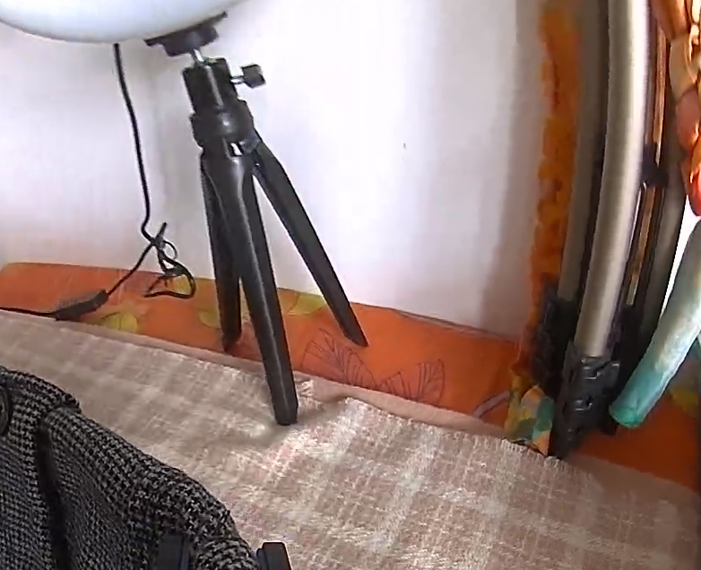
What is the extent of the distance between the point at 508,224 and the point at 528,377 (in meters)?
0.089

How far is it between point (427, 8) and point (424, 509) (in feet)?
0.846

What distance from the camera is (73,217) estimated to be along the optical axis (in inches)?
20.13

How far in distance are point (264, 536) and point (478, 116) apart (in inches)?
9.91

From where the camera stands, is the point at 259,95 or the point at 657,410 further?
the point at 259,95

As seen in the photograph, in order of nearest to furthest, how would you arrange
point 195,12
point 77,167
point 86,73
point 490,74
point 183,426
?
point 195,12 < point 490,74 < point 183,426 < point 86,73 < point 77,167

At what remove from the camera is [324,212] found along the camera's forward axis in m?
0.382

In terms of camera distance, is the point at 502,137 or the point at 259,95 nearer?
the point at 502,137

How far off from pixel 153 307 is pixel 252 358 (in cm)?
12.5

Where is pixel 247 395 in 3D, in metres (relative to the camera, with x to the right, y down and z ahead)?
(-0.065, 0.070, 0.341)

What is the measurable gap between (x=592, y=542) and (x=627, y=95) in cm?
20.2

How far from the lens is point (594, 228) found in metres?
0.246

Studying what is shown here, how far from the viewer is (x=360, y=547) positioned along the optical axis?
249mm

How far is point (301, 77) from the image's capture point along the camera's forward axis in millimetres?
324

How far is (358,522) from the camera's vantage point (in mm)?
261

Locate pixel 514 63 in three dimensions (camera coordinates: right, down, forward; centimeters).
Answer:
(9.0, -11.8, 26.6)

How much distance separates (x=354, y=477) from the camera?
0.933 feet

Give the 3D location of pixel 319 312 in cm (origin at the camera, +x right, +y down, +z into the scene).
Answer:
(-2.3, 2.1, 41.4)

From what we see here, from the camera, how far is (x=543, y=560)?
233 mm

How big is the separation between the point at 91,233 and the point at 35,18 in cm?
31.4

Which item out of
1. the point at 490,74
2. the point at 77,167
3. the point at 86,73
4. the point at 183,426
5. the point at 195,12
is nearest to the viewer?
the point at 195,12

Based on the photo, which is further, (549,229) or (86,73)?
(86,73)

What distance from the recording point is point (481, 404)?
1.053ft
